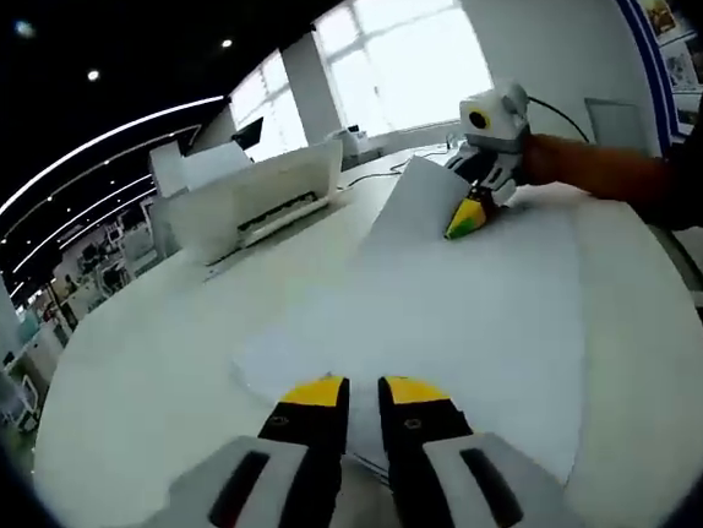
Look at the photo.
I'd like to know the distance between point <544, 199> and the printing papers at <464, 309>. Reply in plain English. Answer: Straight line: 256 millimetres.
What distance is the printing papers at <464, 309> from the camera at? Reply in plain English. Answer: About 157 millimetres.
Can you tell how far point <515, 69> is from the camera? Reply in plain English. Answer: 1335 millimetres or so.
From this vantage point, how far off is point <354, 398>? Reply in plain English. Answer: About 122 millimetres.
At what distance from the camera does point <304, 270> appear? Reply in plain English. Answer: Around 298 millimetres.
